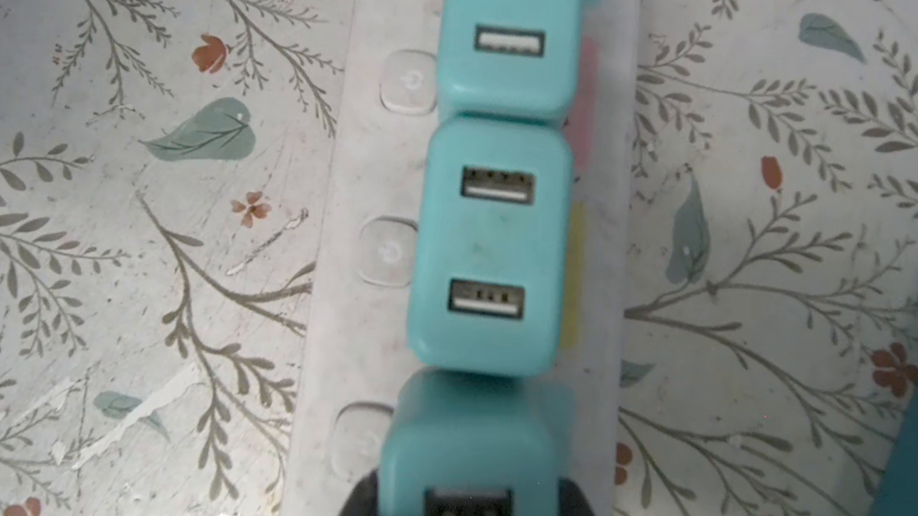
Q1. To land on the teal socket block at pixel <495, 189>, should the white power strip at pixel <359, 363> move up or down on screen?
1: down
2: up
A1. 2

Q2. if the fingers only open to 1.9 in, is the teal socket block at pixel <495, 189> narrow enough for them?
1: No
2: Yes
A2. 2

